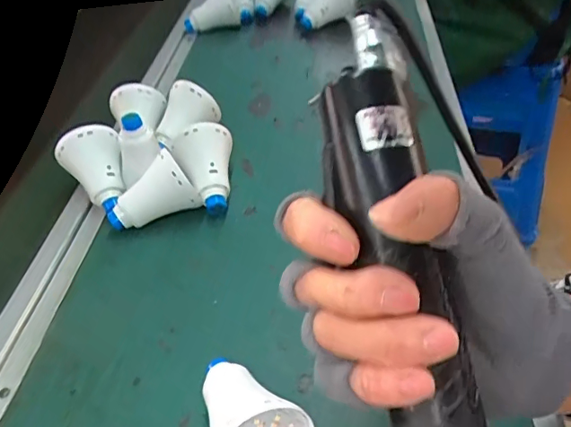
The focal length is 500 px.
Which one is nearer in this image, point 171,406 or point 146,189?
point 171,406

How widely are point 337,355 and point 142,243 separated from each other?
334 mm

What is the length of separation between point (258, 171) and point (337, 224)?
371 mm

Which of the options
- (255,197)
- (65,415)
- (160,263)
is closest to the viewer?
(65,415)

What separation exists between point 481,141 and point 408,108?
133.7 centimetres

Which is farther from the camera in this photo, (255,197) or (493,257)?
(255,197)

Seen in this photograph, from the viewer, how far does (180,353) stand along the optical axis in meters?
0.385

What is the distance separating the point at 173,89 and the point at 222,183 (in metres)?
0.155

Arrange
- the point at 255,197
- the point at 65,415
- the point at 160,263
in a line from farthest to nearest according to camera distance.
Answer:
the point at 255,197 → the point at 160,263 → the point at 65,415

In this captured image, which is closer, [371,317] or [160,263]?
[371,317]

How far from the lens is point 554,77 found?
1154 mm

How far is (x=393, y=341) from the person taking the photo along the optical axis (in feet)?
0.549

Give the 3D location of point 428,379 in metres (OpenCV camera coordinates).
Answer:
(0.048, 0.056, 0.169)

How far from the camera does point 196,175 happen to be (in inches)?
19.72

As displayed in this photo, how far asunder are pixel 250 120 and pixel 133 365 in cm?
34.8

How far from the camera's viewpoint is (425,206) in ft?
0.534

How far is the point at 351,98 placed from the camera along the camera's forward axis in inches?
8.03

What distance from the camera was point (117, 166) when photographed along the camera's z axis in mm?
504

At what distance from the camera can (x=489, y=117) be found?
1.278 meters

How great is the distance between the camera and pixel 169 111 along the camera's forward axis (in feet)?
1.855

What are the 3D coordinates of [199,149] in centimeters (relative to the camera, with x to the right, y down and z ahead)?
(-8.5, -6.3, 49.6)

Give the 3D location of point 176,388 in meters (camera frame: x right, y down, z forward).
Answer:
(-0.079, 0.128, 0.365)

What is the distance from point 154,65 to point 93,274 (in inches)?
15.30
